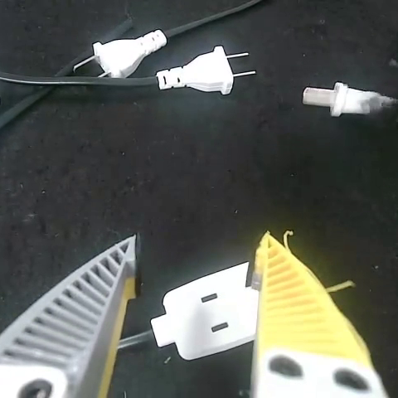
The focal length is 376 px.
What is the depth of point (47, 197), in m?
0.18
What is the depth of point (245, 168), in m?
0.19
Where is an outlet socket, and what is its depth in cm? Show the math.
Location: (205, 318)
Edges: (195, 281), (219, 351)
Size in pixels = sqrt((219 - 195)^2 + (351 - 281)^2) = 74 px
True size ≈ 2.8 cm
Distance from the camera = focal length * true size / size in pixels = 376 * 2.8 / 74 = 14.2 cm
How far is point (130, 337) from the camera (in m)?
0.16
